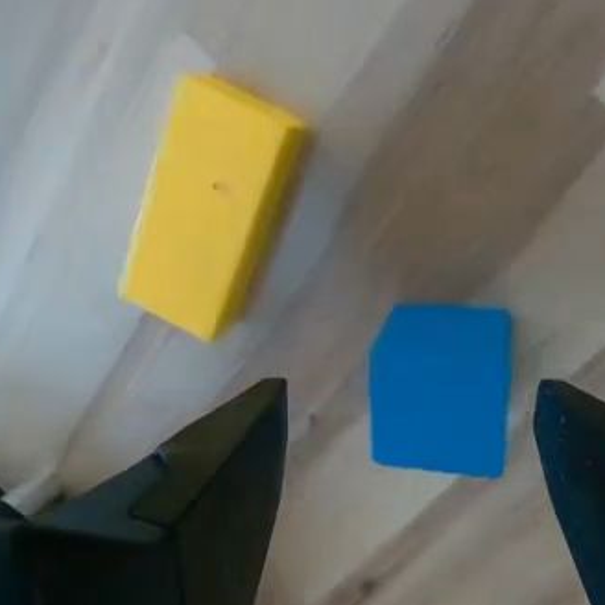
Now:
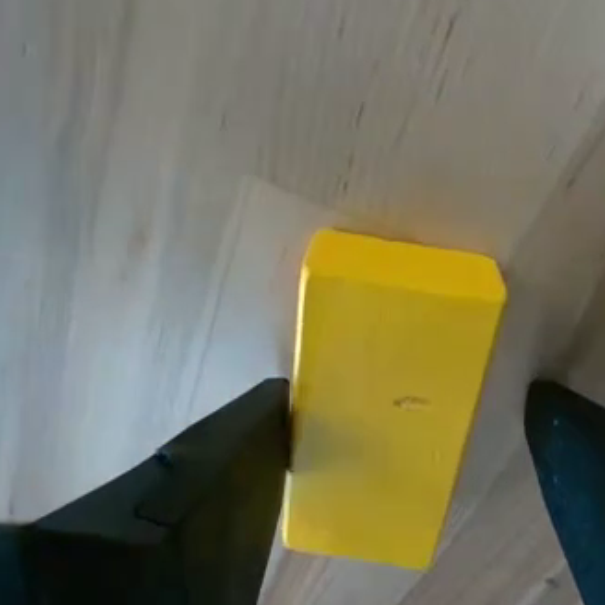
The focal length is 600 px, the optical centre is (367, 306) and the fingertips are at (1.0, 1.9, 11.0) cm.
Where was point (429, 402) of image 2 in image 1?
[238, 191]
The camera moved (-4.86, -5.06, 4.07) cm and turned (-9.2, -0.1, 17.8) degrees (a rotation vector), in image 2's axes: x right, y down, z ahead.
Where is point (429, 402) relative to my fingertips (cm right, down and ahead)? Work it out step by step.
In image 1: (238, 191)
Lens distortion: small
With the camera's turn undone = (238, 191) rotated by (9.2, 0.1, -17.8) degrees = (189, 136)
Parallax in y = 136 - 402 = -266 px
Pixels from centre = 136 - 306 = -170 px
Depth = (focal length * move down - pixels from centre * move ahead) / parallax = (600 * (-5.06) - (-170) * 4.07) / (-266) = (-3036 - (-691.9)) / (-266) = -2344.1 / (-266) = 8.8 cm
Right of the camera = (x - centre x) * depth / focal length = (429 - 367) * 8.8 / 600 = 0.9 cm
Down from the camera = (y - centre y) * depth / focal length = (402 - 306) * 8.8 / 600 = 1.4 cm
From the fingertips = (right, down, depth) - fingertips = (0.9, 1.4, 8.8) - (1.0, 1.9, 11.0) = (-0.1, -0.5, -2.2) cm
Is that point where the fingertips would close? maybe
